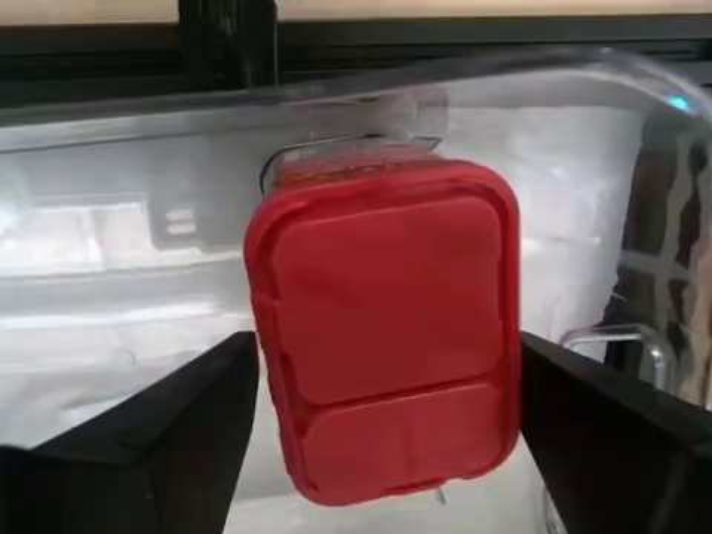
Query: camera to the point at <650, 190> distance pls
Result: approx. 17.3 cm
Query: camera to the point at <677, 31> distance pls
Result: approx. 14.4 cm
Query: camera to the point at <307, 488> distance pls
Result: approx. 9.1 cm
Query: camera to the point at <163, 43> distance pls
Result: approx. 12.3 cm
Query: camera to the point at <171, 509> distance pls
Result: approx. 6.3 cm
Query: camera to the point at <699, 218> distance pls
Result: approx. 17.5 cm
